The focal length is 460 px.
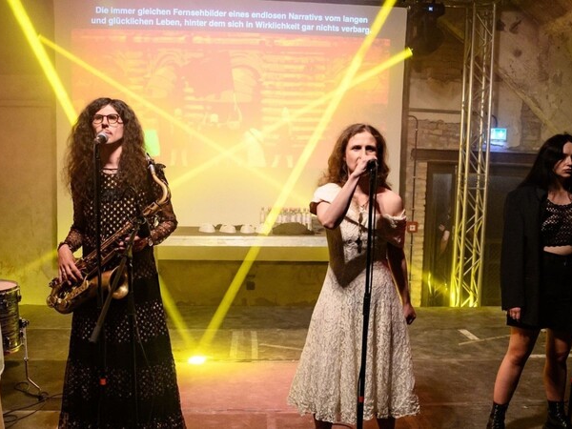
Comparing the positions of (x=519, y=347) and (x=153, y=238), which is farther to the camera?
(x=519, y=347)

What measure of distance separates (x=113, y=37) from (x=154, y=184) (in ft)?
12.2

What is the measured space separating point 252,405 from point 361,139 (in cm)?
205

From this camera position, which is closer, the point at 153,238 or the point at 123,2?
the point at 153,238

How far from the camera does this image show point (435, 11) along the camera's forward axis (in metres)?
5.34

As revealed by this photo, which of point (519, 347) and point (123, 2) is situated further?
point (123, 2)

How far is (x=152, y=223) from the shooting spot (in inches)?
85.3

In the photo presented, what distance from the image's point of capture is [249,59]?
5.37 m

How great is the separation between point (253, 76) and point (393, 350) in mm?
4029

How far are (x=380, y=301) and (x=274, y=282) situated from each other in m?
3.92

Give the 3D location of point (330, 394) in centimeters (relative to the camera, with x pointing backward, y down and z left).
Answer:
(-210, 81, -20)

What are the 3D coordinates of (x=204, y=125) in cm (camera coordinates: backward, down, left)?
(-535, -105, 96)

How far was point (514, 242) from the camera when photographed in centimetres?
264

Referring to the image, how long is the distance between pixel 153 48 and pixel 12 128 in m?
1.97

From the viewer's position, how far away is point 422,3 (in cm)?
539

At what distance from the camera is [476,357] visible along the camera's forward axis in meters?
4.28

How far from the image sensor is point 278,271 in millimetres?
5964

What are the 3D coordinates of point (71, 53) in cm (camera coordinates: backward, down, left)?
(-512, -185, 247)

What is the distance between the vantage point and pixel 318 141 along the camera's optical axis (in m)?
5.58

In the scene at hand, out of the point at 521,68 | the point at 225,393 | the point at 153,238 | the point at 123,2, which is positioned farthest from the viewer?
the point at 521,68

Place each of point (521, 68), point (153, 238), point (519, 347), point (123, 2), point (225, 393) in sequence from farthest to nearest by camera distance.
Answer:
point (521, 68) > point (123, 2) > point (225, 393) > point (519, 347) > point (153, 238)

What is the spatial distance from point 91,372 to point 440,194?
5.24 metres

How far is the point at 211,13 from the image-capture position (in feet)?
17.2
